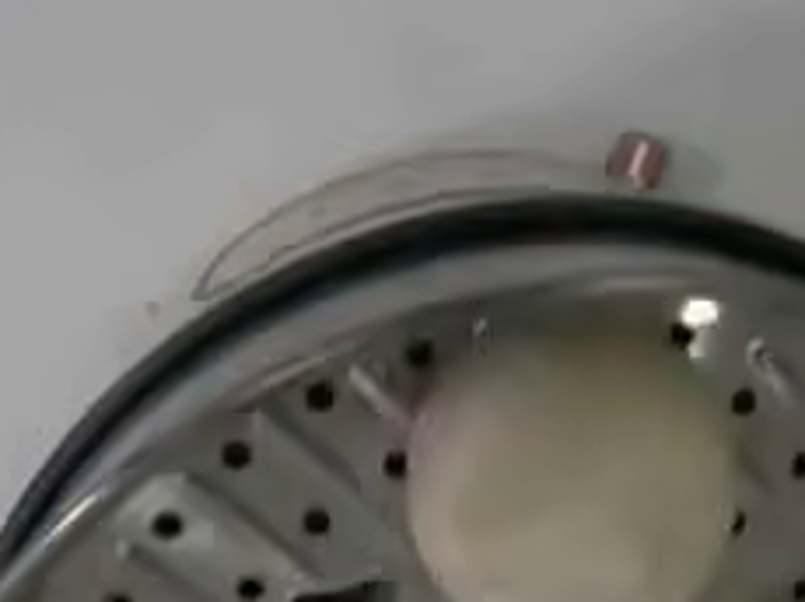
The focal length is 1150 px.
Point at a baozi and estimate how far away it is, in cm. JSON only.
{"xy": [558, 523], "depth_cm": 24.1}
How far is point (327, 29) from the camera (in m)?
0.378
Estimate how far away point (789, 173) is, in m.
0.426
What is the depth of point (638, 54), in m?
0.402
